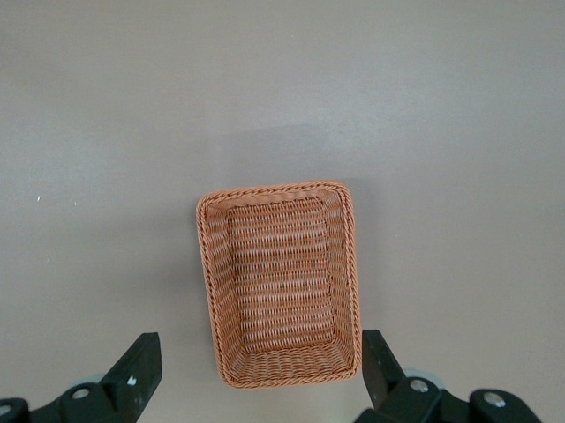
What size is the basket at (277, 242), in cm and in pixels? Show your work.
Real size ≈ 32.4 cm
Opposite edges: (272, 186), (292, 383)
Size in the image = sqrt((292 - 272)^2 + (383 - 186)^2) = 198 px
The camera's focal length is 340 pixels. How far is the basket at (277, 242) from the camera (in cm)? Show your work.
Distance = focal length * real size / size in the image = 340 * 32.4 / 198 = 55.6 cm
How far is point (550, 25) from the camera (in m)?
0.54
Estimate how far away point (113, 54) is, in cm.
55.7
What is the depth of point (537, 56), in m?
0.54
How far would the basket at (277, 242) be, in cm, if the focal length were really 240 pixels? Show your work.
Distance = focal length * real size / size in the image = 240 * 32.4 / 198 = 39.3 cm
